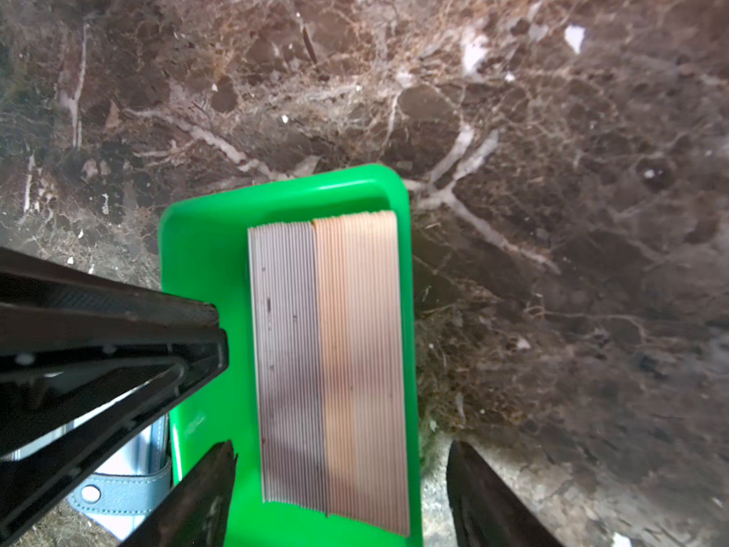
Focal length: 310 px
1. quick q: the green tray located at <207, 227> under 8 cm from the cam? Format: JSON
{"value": false}
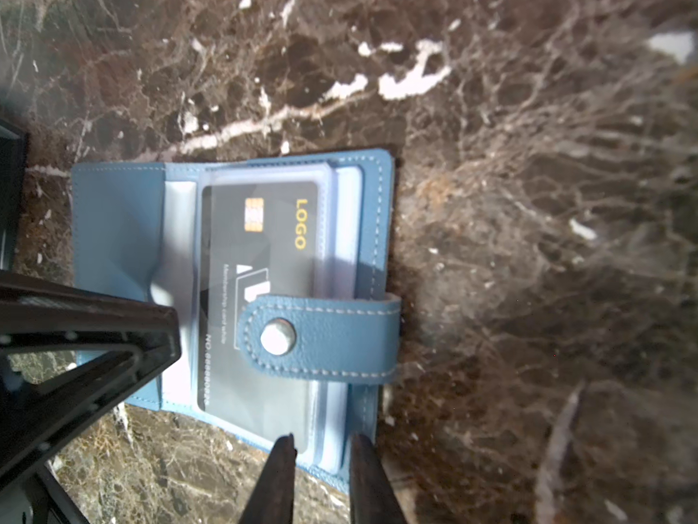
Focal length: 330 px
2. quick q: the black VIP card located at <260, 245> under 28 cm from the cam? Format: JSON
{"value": true}
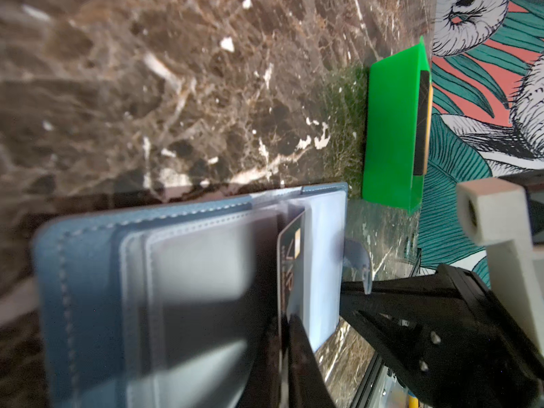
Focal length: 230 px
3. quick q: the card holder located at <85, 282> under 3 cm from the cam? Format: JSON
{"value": false}
